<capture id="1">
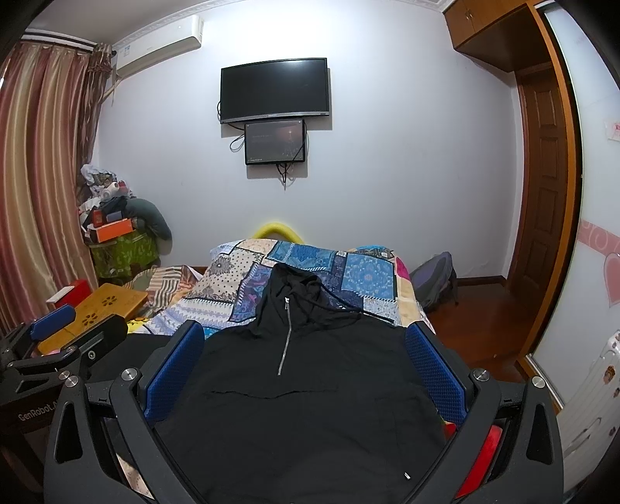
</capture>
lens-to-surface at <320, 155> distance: 1.46 m
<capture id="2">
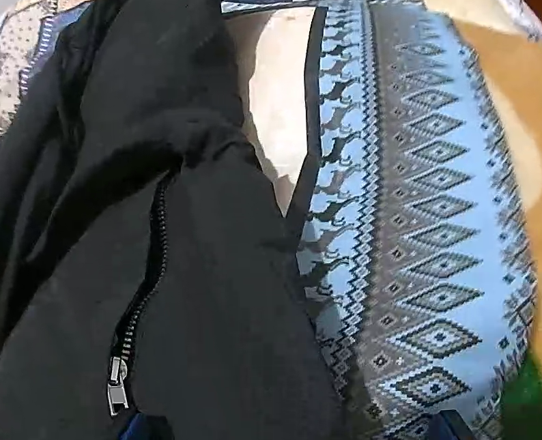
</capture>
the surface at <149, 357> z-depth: 0.12 m
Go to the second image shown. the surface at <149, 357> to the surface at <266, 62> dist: 0.16 m
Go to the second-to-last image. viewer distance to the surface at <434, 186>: 1.47 m
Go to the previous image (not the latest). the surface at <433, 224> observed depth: 1.57 m
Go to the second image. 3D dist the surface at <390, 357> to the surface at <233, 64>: 0.17 m
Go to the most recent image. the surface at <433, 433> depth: 0.09 m
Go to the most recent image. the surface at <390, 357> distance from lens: 0.11 m
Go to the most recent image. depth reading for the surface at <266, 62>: 0.21 m
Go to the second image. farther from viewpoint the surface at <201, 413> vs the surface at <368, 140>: The surface at <368, 140>
